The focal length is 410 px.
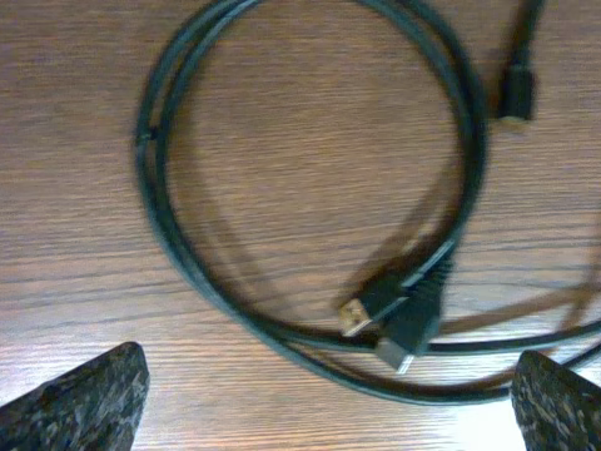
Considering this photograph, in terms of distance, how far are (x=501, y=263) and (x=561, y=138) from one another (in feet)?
0.200

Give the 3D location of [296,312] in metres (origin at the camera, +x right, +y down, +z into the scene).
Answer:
(-0.002, 0.039, 0.182)

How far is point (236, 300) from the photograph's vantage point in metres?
0.182

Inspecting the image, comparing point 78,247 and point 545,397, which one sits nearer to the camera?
point 545,397

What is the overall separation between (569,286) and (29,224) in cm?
23.9

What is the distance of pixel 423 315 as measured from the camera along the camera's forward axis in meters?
0.165

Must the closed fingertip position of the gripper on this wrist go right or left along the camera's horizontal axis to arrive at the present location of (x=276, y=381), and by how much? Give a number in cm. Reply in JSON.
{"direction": "left", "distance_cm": 1.9}

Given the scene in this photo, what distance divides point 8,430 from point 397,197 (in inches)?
5.72

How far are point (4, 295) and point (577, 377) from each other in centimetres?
21.3

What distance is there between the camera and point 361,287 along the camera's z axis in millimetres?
179

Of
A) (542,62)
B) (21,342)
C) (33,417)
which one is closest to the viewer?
(33,417)

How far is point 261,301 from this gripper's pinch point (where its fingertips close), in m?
0.090

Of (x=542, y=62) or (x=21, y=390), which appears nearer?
(x=542, y=62)

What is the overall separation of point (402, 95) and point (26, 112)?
0.155 metres

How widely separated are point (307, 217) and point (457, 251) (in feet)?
0.224

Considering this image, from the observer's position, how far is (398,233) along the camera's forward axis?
0.574 feet

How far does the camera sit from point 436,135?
0.169 metres

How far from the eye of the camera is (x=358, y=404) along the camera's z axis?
18.6 cm

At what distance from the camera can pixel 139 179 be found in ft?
0.565

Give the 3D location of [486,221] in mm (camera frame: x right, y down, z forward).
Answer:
(82, -2, 173)

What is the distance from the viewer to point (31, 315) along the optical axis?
0.187m

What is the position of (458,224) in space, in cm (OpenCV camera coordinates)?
(6.8, 0.0, 16.8)

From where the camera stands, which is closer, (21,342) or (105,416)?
(105,416)

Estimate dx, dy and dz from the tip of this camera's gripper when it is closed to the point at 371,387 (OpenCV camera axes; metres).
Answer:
(0.024, 0.040, 0.086)

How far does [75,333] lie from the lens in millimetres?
187

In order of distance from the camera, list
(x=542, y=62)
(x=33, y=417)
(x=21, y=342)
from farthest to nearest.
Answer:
1. (x=21, y=342)
2. (x=542, y=62)
3. (x=33, y=417)

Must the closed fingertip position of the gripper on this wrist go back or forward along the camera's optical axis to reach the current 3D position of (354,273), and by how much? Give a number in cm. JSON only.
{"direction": "forward", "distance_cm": 8.3}
